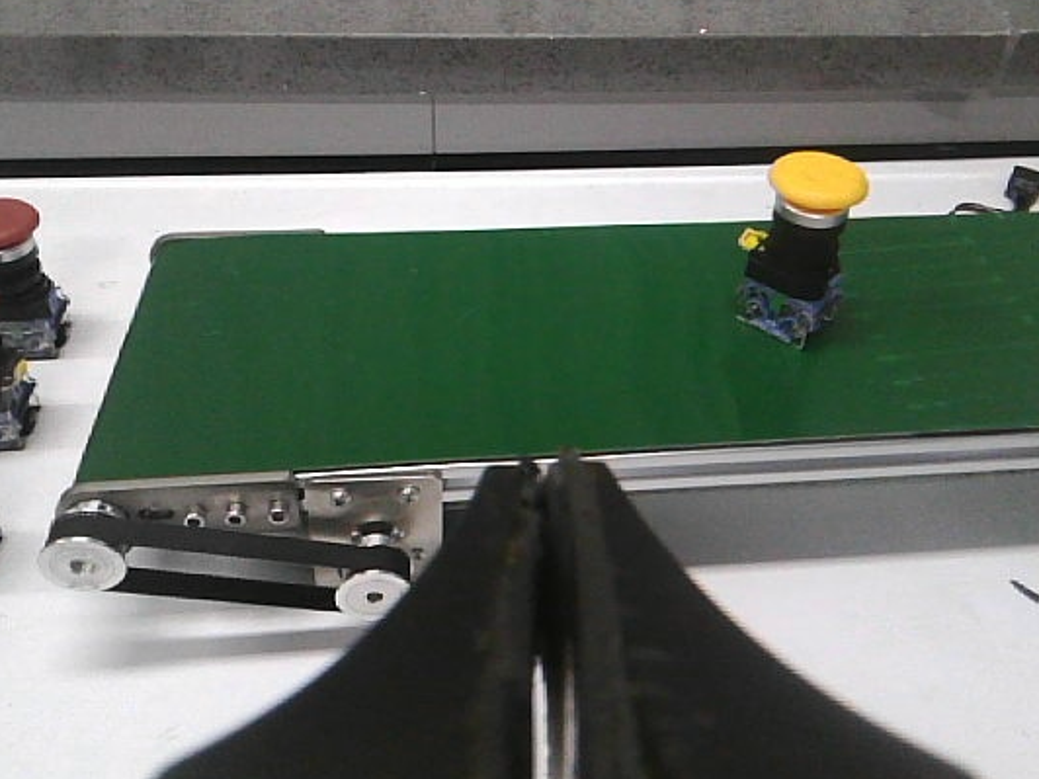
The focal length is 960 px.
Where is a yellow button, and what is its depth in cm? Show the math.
Location: (819, 182)
Endpoints: (770, 181), (868, 181)
Span in pixels = 868 - 770 = 98 px
Actual span ≈ 3.8 cm
Depth = focal length × actual span / span in pixels = 960 × 3.8 / 98 = 37.2 cm
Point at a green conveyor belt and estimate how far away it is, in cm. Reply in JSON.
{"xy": [411, 348], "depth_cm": 39.5}
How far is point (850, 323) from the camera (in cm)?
41.8
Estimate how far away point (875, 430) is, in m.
0.37
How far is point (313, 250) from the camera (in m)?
0.45
